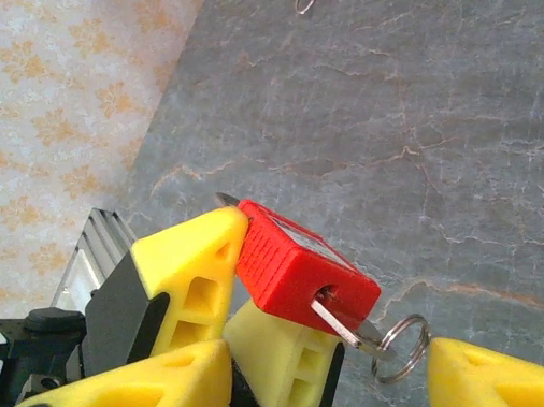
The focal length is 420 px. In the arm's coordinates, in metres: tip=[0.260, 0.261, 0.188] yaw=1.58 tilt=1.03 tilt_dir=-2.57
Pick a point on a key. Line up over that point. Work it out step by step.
Key: pixel (345, 326)
Where the gripper would land: (376, 358)
Gap right in the picture ~ -0.009 m
Gap up in the picture ~ 0.008 m
Picture right, in the arm's axes = (cos(yaw), sin(yaw)) = (cos(1.58), sin(1.58)) = (-0.009, 1.000)
Picture up, in the arm's axes = (-sin(yaw), cos(yaw)) = (-1.000, -0.009)
Move = gap right * picture right + gap up * picture up = -0.009 * (-0.009, 1.000) + 0.008 * (-1.000, -0.009) = (-0.008, -0.009) m
Target = tip + move = (0.260, 0.261) + (-0.008, -0.009) = (0.252, 0.252) m
Distance to move = sqrt((-0.008)**2 + (-0.009)**2) = 0.012 m
Lined up to begin with (within 0.02 m)? 0.012 < 0.02, so yes
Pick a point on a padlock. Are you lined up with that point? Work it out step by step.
Padlock: pixel (303, 262)
Where the gripper would land: (376, 358)
Gap right in the picture ~ -0.015 m
Gap up in the picture ~ 0.025 m
Picture right, in the arm's axes = (cos(yaw), sin(yaw)) = (cos(1.58), sin(1.58)) = (-0.009, 1.000)
Picture up, in the arm's axes = (-sin(yaw), cos(yaw)) = (-1.000, -0.009)
Move = gap right * picture right + gap up * picture up = -0.015 * (-0.009, 1.000) + 0.025 * (-1.000, -0.009) = (-0.025, -0.015) m
Target = tip + move = (0.260, 0.261) + (-0.025, -0.015) = (0.235, 0.246) m
Distance to move = sqrt((-0.025)**2 + (-0.015)**2) = 0.029 m
Lined up (within 0.02 m)? 0.029 >= 0.02, so no
